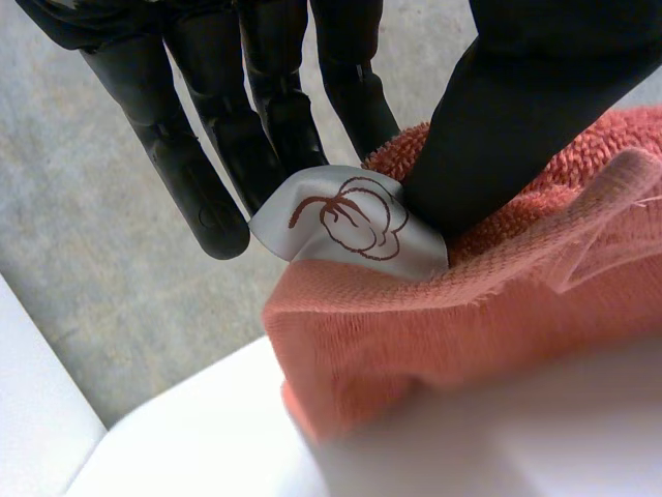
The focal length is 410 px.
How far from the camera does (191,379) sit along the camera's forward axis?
566 millimetres

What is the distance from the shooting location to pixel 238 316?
59.2cm

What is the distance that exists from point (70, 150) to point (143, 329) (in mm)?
257

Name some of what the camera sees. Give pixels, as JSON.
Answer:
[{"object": "white printed label", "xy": [347, 222]}]

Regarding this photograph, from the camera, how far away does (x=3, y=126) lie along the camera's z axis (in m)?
0.511

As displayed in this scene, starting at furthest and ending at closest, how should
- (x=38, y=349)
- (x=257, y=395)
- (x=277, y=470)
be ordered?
1. (x=38, y=349)
2. (x=257, y=395)
3. (x=277, y=470)

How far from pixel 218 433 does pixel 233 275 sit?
25.5cm

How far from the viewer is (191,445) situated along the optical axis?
1.223 ft

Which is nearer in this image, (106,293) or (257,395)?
(257,395)

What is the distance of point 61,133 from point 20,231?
0.139 metres

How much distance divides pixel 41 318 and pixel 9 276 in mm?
66

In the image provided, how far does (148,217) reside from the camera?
55.6cm

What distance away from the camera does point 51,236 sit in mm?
533

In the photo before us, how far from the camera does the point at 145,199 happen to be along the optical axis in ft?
1.814

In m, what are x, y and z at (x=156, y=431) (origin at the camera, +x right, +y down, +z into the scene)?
(-0.195, 0.200, 0.449)

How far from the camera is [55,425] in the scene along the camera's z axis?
46.1cm

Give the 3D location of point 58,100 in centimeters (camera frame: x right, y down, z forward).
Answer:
(-35.5, -19.6, 52.1)

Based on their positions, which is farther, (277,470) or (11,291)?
(11,291)
